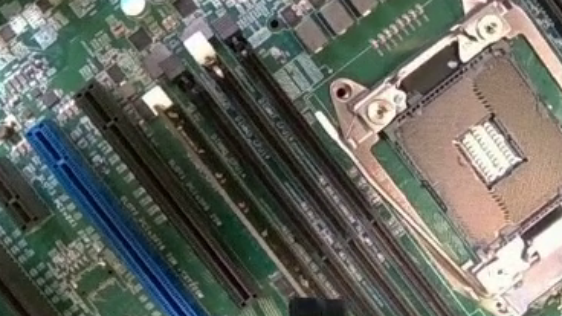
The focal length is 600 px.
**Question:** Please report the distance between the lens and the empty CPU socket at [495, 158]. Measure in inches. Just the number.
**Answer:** 8.2

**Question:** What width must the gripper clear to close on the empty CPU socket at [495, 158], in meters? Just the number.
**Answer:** 0.048

